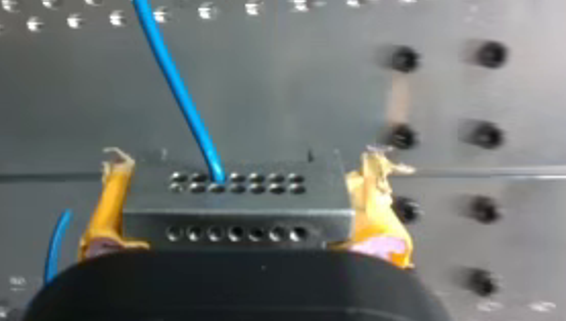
Camera distance of the surface at (x=233, y=27) in mm? Answer in JSON.
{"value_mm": 248}
farther from camera: the surface at (x=264, y=283) or the surface at (x=405, y=33)? Answer in JSON.
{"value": "surface at (x=405, y=33)"}
camera to the surface at (x=509, y=140) distance pls
(Unit: mm) Answer in JSON.
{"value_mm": 241}
What's the z-distance of the surface at (x=113, y=234) from the camera in mm? Answer in JSON.
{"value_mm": 114}
